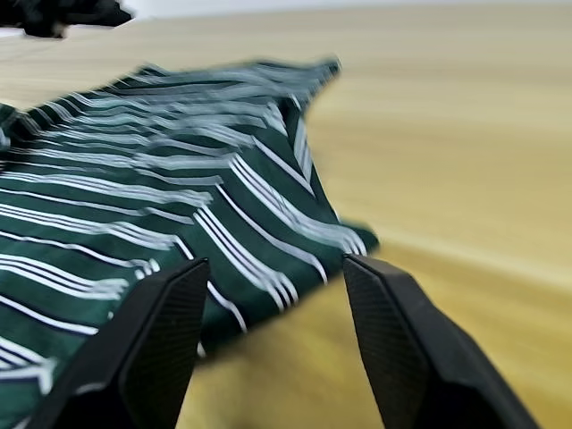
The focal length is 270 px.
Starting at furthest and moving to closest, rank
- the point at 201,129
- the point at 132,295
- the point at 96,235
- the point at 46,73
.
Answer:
the point at 46,73 → the point at 201,129 → the point at 96,235 → the point at 132,295

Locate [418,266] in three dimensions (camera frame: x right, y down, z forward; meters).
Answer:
(0.068, 0.019, 0.136)

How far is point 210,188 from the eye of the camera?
0.18 meters

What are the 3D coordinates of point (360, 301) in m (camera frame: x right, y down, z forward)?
(0.024, 0.022, 0.084)

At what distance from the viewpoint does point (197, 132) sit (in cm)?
23.9

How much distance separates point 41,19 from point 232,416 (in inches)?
14.24

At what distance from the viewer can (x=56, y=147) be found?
275mm

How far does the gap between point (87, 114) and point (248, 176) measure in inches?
10.52

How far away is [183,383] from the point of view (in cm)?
7.7

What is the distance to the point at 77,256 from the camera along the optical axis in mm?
167

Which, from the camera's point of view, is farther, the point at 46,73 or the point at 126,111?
the point at 46,73

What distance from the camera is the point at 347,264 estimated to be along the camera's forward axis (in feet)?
0.31

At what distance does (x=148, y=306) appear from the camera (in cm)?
6.5

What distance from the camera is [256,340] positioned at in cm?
12.6

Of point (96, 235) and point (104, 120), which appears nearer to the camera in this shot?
point (96, 235)

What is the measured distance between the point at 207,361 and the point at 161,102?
0.965 ft

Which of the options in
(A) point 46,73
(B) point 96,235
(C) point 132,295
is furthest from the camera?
(A) point 46,73

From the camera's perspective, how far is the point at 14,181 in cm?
24.2

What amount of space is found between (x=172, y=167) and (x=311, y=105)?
14.1 centimetres

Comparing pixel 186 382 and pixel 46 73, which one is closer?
pixel 186 382

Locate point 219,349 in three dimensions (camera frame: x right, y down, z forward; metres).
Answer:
(-0.029, 0.055, 0.125)

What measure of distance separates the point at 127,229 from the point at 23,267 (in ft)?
0.22

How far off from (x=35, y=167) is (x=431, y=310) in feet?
1.11
